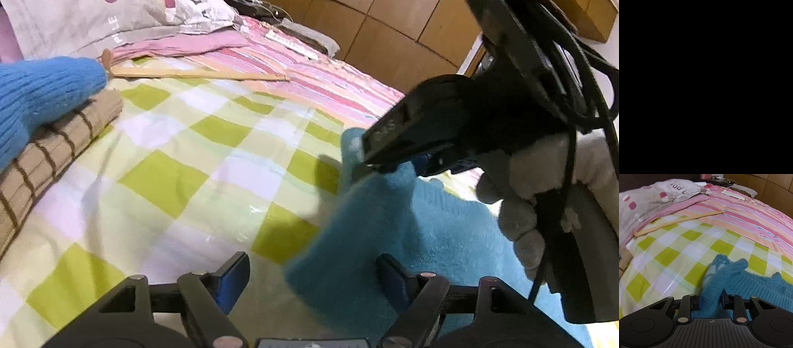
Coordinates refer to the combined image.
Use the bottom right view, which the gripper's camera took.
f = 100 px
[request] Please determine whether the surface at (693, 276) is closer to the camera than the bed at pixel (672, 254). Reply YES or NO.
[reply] YES
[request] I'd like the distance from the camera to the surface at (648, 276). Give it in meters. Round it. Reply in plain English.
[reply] The surface at (648, 276) sits 0.21 m from the camera.
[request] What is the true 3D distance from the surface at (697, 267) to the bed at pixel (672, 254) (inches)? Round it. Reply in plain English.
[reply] Between the surface at (697, 267) and the bed at pixel (672, 254), the distance is 3 in.
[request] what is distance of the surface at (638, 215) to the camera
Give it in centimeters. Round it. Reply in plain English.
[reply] The range from the camera to the surface at (638, 215) is 30 cm.
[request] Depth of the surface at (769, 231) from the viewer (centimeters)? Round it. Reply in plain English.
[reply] The depth of the surface at (769, 231) is 39 cm.
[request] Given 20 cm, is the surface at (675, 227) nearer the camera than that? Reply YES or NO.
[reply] NO
